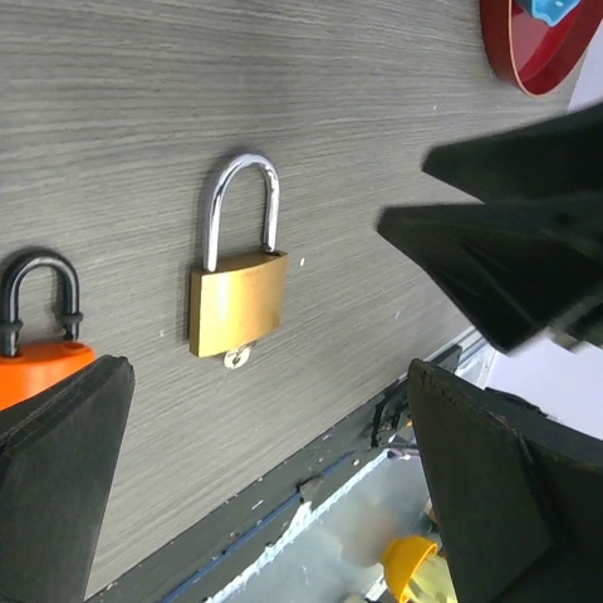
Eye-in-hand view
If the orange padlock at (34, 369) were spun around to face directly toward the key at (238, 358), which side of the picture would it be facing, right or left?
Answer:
Right
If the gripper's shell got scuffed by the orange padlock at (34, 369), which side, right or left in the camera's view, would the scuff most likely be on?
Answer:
Left
